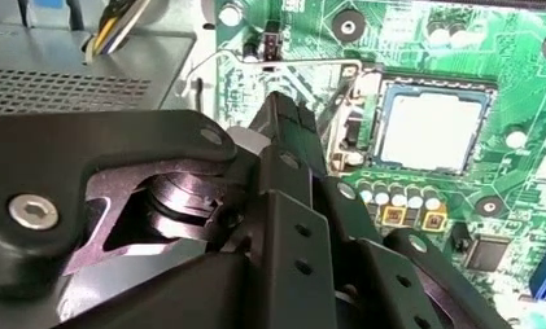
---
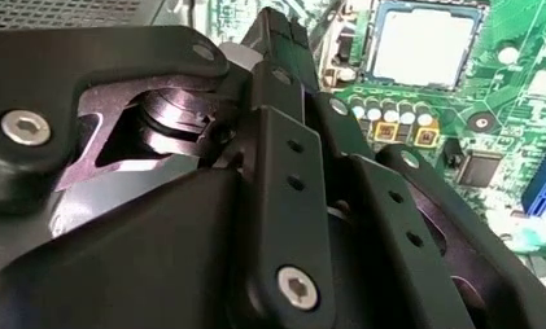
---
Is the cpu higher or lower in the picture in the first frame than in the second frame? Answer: Lower.
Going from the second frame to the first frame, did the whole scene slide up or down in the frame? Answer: Down.
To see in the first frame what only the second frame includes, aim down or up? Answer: Down.
